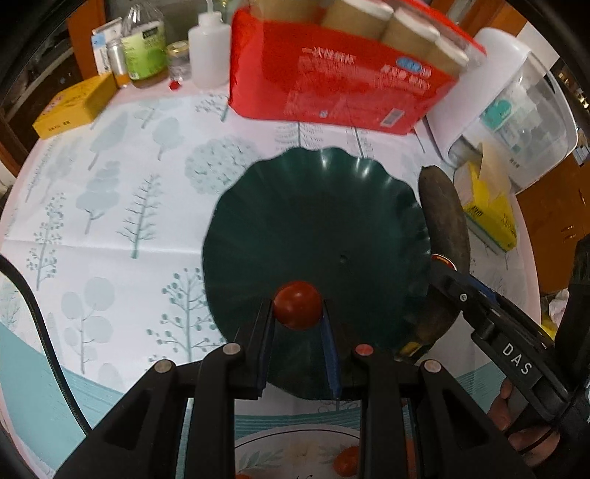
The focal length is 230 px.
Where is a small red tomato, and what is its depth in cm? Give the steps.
Position in the image: (297, 300)
Endpoints: (297, 280), (297, 330)
Span in the image = 330 − 280 = 50 px
Actual span ≈ 2.4 cm
Depth = focal length × actual span ÷ span in the image = 230 × 2.4 ÷ 50 = 11.0 cm
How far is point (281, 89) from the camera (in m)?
0.203
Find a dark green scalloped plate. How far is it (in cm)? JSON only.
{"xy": [317, 220], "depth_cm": 21.4}
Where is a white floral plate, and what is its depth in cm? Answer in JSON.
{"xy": [295, 440], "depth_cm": 15.0}
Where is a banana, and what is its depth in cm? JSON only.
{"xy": [443, 217], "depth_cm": 12.7}
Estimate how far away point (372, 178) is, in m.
0.231
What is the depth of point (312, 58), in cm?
16.1
